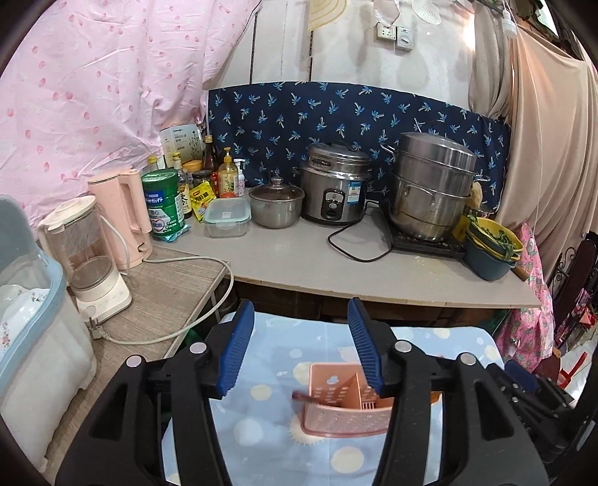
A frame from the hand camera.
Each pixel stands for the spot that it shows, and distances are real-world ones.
Prompt: How far apart, point to point, are the point at (126,207) and the point at (156,129)?
Response: Around 47.0 centimetres.

Prompt: Could you estimate how far the point at (156,129) is from the camera?
Response: Around 68.3 centimetres.

Prompt: the point at (244,232) or the point at (318,418) nearer to camera
Response: The point at (318,418).

Prompt: Estimate the extra distance from the camera to the point at (373,228) compared with the point at (126,207).
Response: Around 39.0 centimetres.

Prompt: How far does the point at (458,126) lie from the point of view of this shot?
Response: Around 73.9 centimetres.

